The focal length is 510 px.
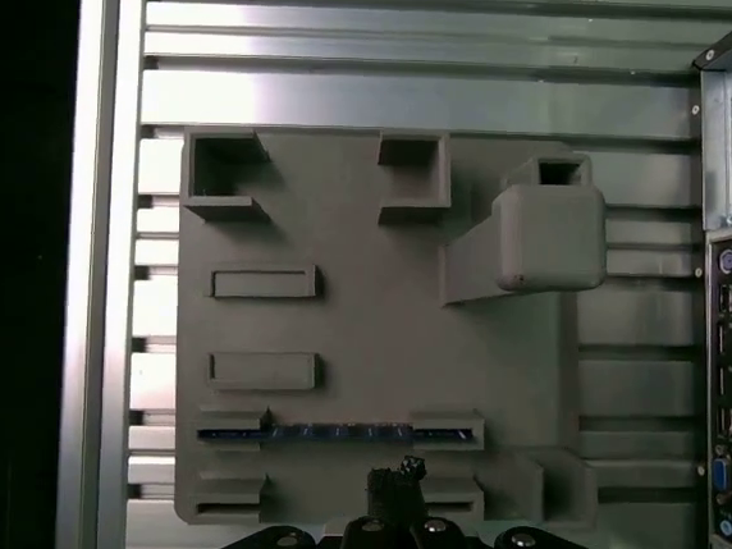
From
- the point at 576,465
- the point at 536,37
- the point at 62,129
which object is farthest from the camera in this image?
the point at 62,129

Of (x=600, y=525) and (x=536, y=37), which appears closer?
(x=600, y=525)

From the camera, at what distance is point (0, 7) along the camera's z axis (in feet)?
3.583

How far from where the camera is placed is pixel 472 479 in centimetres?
26.4

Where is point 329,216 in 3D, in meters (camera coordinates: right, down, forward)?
(-0.020, -0.031, 0.276)

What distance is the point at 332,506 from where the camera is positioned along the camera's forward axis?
0.265 m

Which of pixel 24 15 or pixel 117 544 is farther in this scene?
pixel 24 15

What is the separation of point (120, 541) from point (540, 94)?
34.0 centimetres

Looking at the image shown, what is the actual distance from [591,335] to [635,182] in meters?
0.092

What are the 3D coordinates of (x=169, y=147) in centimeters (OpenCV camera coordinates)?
(-11.0, -7.1, 28.3)

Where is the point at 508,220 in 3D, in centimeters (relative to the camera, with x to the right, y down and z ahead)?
(3.9, -1.5, 14.1)

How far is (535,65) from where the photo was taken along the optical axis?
295 millimetres

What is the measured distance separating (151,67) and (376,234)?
161mm

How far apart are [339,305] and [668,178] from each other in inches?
7.97

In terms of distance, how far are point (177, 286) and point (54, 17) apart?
114.3cm

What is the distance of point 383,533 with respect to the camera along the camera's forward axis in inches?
4.22

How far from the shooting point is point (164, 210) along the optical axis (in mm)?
281

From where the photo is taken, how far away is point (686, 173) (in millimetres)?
293

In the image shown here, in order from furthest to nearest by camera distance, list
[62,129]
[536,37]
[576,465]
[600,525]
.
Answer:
1. [62,129]
2. [536,37]
3. [600,525]
4. [576,465]

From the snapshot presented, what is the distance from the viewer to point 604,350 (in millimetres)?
284

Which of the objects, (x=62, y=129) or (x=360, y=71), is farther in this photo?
(x=62, y=129)

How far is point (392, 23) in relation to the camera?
294 mm

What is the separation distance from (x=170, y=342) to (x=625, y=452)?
259 mm
